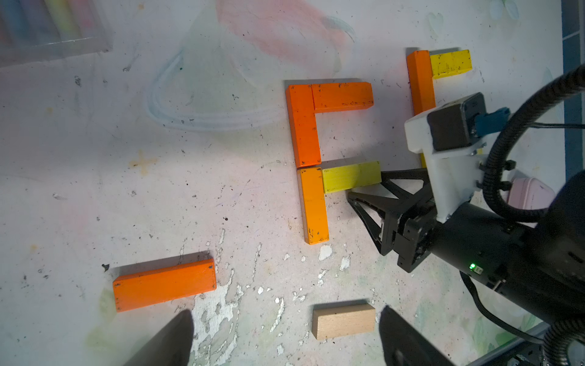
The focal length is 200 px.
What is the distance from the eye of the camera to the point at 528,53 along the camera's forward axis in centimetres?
39.9

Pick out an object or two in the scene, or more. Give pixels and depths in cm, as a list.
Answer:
- orange upright bar (304, 126): 24.2 cm
- chalk pack (48, 25): 17.2 cm
- pink tray (529, 193): 36.5 cm
- orange top bar (342, 97): 25.6 cm
- lighter orange bar (313, 205): 24.9 cm

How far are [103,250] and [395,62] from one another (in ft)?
1.378

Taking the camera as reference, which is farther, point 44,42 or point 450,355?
point 450,355

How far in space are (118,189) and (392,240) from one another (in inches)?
11.03

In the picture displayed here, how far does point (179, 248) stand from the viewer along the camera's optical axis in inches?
8.54

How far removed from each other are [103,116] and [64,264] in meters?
0.133

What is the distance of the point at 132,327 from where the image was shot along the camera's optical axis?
206 millimetres

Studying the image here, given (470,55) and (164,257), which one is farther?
(470,55)

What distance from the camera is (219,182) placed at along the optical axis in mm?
228

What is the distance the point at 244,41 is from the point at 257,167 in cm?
13.3

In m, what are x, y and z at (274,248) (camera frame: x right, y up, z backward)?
(-0.014, -0.060, -0.249)

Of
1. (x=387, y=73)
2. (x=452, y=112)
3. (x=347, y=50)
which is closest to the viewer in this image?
(x=452, y=112)

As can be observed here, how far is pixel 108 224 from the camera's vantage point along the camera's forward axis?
0.648 feet

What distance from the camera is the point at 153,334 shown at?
21.2cm

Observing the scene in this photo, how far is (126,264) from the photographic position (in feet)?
0.666

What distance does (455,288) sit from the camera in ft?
1.157

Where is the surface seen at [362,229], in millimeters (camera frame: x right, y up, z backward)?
(107, -44, -288)
